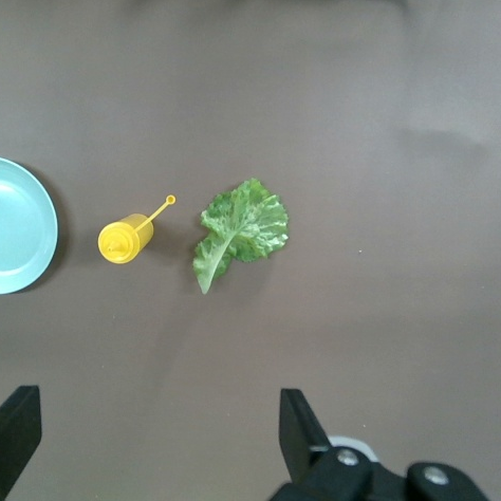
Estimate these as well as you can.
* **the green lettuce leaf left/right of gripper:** Right.
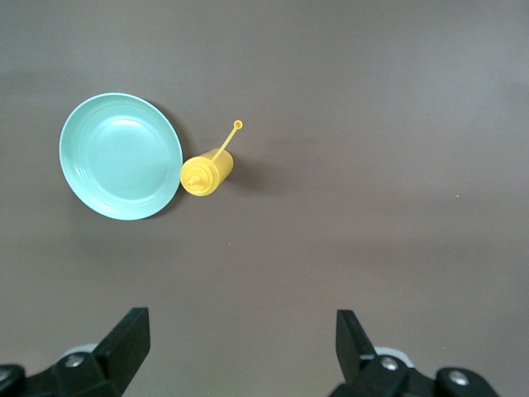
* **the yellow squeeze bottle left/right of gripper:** Left.
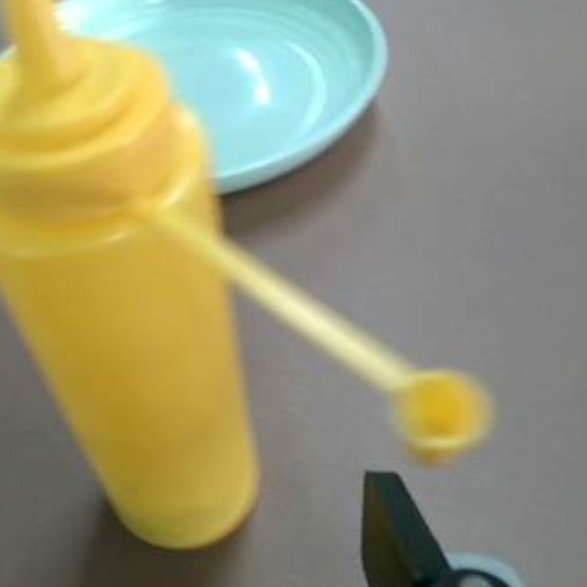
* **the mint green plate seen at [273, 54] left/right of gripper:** Right.
